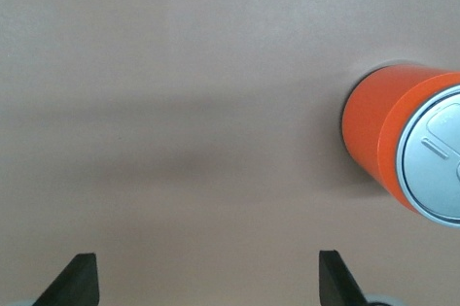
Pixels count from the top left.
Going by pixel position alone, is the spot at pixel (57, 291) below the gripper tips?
yes
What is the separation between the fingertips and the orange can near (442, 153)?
0.337 m
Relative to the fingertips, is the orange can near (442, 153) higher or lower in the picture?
higher
